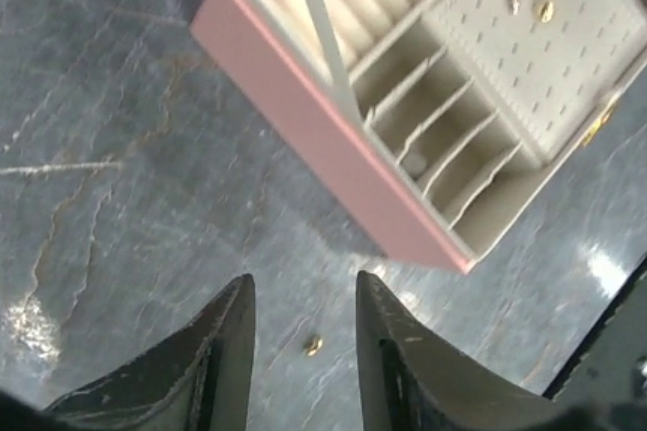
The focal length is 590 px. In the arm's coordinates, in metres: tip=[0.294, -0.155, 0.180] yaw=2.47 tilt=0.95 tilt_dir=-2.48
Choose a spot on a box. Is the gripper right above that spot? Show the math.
Box: pixel (437, 18)
Where the gripper would land: (207, 260)
Gap right in the image ≈ 0.095 m
Gap up in the image ≈ 0.112 m
Image right, in the arm's axes = (cos(yaw), sin(yaw)) = (cos(2.47), sin(2.47)) = (-0.783, 0.622)
Image up, in the arm's axes = (-sin(yaw), cos(yaw)) = (-0.622, -0.783)
Move = gap right * image right + gap up * image up = 0.095 * (-0.783, 0.622) + 0.112 * (-0.622, -0.783) = (-0.144, -0.029) m
New position = tip + move = (0.294, -0.155) + (-0.144, -0.029) = (0.150, -0.184) m
Length of the move = sqrt((-0.144)^2 + (-0.029)^2) = 0.147 m
Lined up (within 0.02 m)? 0.147 >= 0.02, so no
